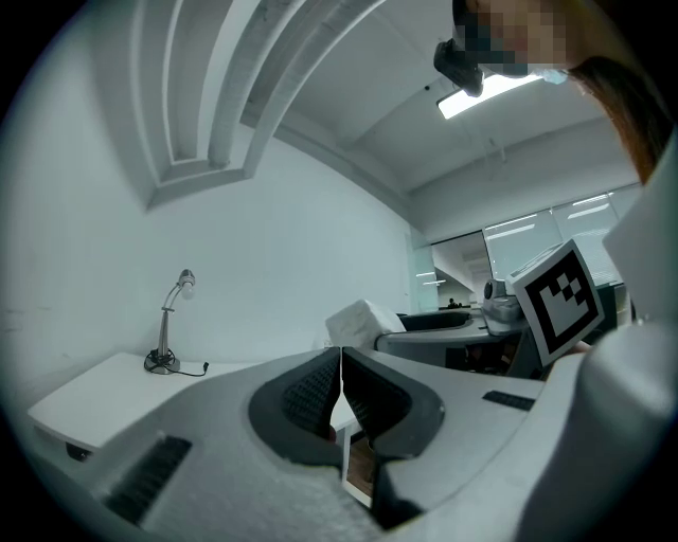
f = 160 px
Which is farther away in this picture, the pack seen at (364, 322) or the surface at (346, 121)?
the surface at (346, 121)

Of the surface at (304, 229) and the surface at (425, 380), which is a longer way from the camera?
the surface at (304, 229)

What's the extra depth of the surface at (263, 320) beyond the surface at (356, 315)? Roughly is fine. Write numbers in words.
twenty-six inches

